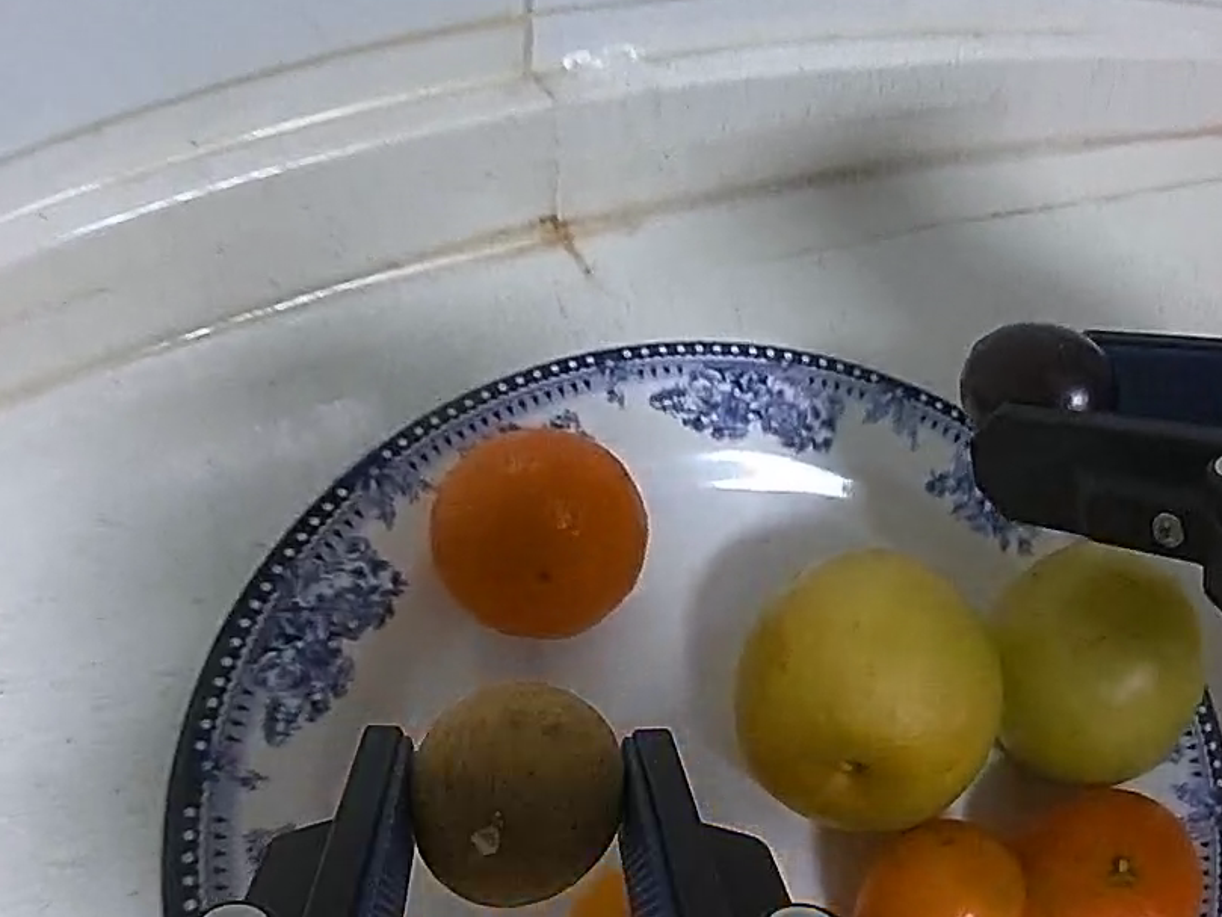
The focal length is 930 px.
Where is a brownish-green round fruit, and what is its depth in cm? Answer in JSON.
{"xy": [517, 813], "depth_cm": 10.5}
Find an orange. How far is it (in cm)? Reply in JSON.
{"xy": [538, 531], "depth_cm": 16.2}
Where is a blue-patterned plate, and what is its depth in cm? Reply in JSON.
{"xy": [284, 641], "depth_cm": 17.5}
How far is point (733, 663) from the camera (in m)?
0.181
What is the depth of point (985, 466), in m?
0.129
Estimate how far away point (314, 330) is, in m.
0.234
